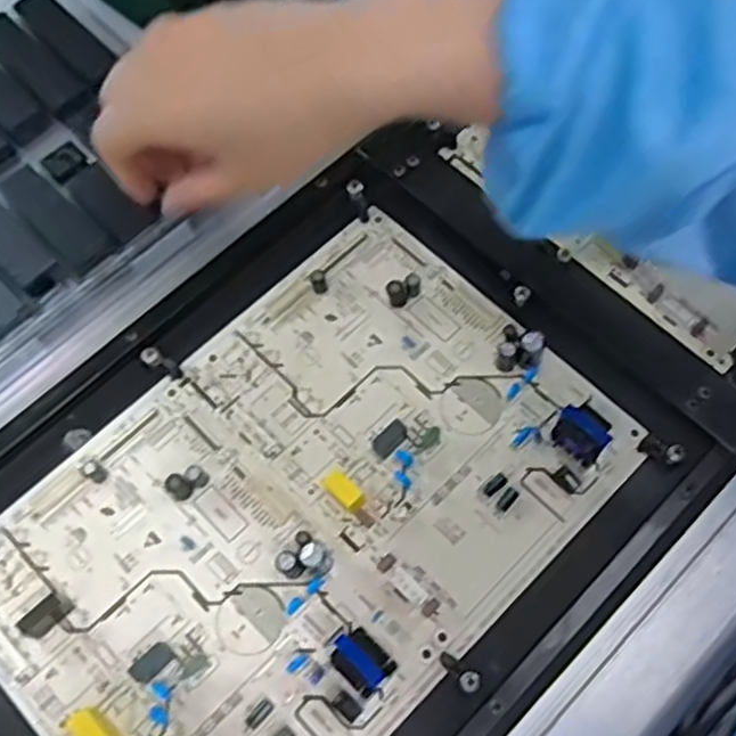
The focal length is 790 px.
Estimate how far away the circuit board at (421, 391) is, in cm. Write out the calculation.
Edges: (277, 286), (558, 553)
True size ≈ 18.9 cm
Size in pixels = √((558 − 277)² + (553 − 286)²) = 388 px
Distance = focal length × true size / size in pixels = 790 × 18.9 / 388 = 38.5 cm
